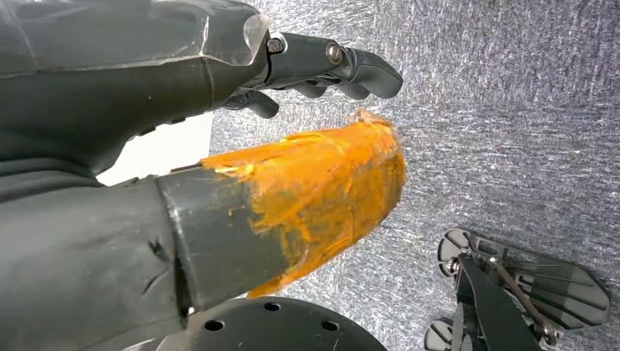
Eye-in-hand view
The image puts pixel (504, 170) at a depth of 50.4 centimetres.
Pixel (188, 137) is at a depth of 122.5 centimetres.
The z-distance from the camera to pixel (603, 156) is 42.1 centimetres.
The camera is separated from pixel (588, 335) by 43.6 centimetres.
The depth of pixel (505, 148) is 50.2 centimetres.
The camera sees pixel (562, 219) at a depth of 45.4 centimetres.
